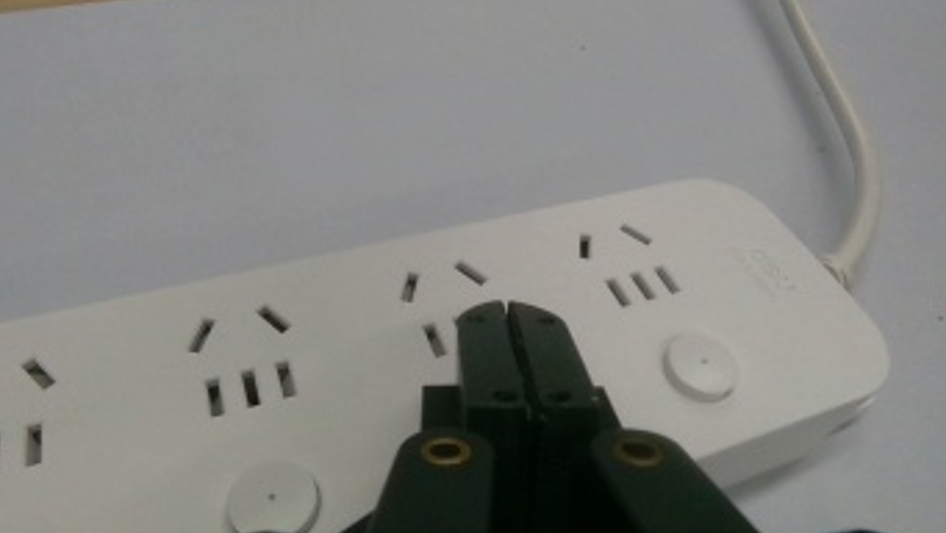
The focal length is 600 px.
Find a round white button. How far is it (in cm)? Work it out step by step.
Location: (700, 359)
Edge pixels: (664, 367), (736, 367)
Size in the image = 736 − 664 = 72 px
Actual size ≈ 1.5 cm
Distance from the camera = focal length × actual size / size in the image = 600 × 1.5 / 72 = 12.5 cm
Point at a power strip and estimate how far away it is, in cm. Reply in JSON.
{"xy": [70, 428], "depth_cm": 10.2}
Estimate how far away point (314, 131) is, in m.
0.201
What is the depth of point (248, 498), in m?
0.096
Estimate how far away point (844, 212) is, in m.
0.199
